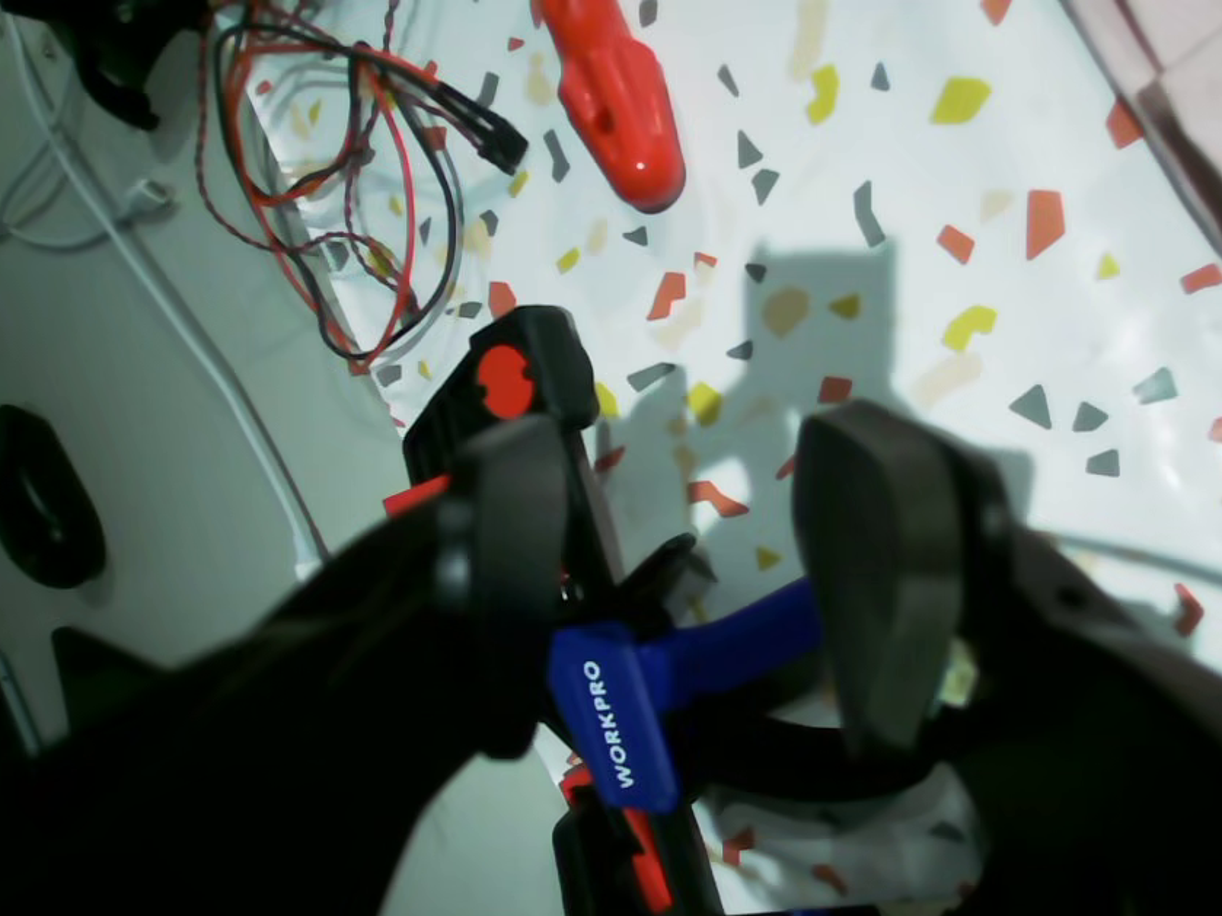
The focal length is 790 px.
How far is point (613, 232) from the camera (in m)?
0.234
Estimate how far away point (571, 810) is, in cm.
26.3
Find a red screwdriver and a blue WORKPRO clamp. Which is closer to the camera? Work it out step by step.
Red screwdriver: at (613, 93), depth ≈ 19.8 cm
Blue WORKPRO clamp: at (613, 714), depth ≈ 23.6 cm
Compare the depths: 19.8 < 23.6
Closer: red screwdriver
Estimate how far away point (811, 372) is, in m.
0.211
